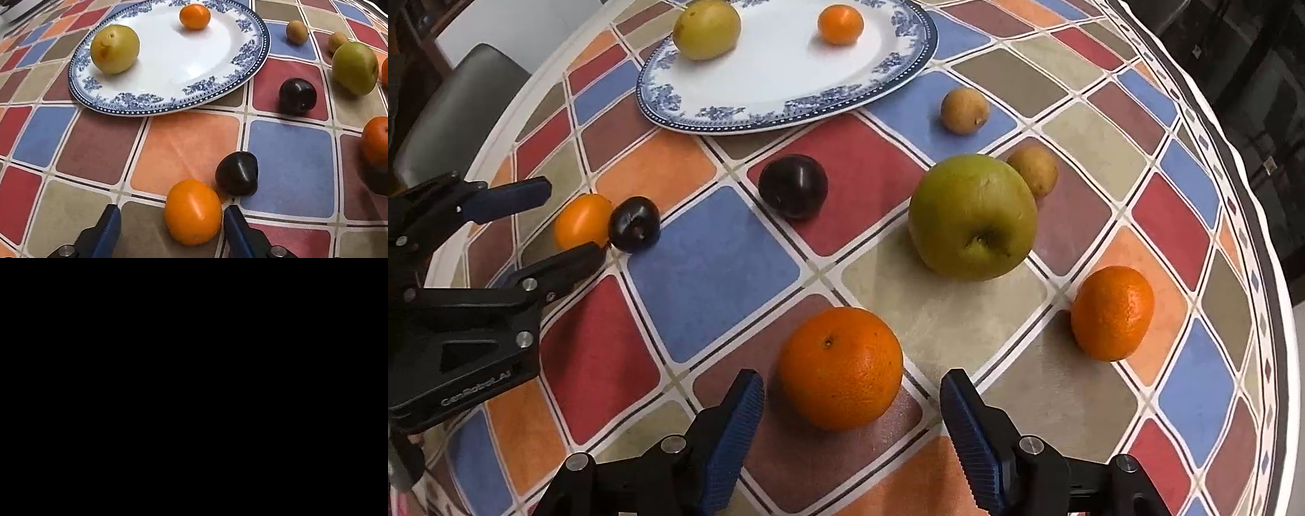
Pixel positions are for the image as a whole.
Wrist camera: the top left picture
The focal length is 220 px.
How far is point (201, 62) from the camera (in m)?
0.189
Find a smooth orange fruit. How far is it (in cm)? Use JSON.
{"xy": [193, 212], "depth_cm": 10.9}
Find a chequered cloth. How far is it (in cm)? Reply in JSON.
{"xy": [103, 147], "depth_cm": 17.1}
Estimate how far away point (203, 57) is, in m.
0.192
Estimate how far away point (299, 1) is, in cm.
23.6
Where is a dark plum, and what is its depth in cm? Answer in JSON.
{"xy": [238, 173], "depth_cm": 11.7}
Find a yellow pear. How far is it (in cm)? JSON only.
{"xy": [114, 49], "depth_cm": 16.9}
